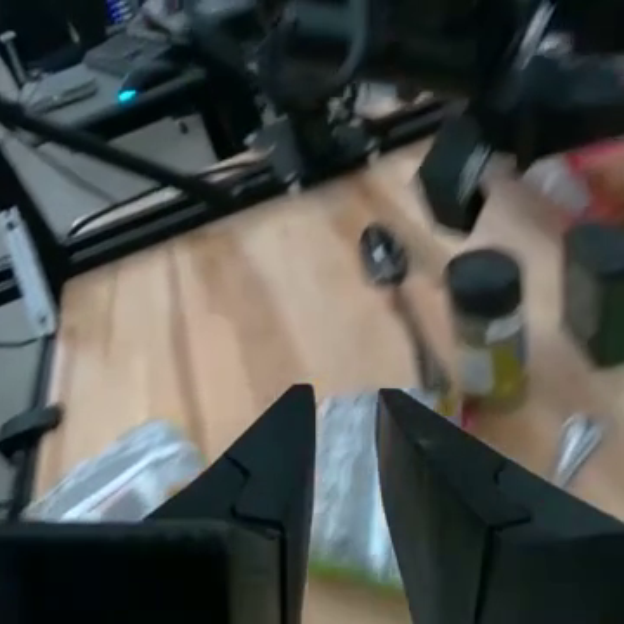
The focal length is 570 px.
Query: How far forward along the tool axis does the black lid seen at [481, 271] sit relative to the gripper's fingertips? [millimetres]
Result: 216 millimetres
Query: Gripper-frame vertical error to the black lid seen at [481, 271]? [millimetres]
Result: down: 35 millimetres
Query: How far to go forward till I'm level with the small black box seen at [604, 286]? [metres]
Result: 0.221 metres
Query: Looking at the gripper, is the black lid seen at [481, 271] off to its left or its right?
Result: right
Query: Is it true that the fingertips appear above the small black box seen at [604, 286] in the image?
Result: no
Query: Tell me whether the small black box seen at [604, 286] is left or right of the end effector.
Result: right
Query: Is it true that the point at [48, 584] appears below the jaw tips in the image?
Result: yes
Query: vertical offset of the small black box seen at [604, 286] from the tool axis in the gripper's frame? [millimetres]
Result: down: 45 millimetres
